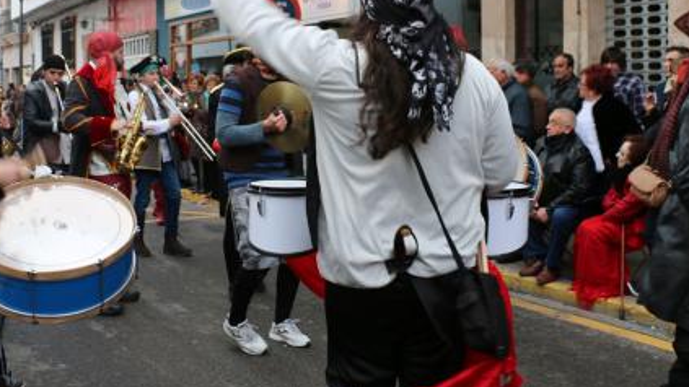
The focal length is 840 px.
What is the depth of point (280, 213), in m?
2.77
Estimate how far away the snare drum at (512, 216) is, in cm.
295.7
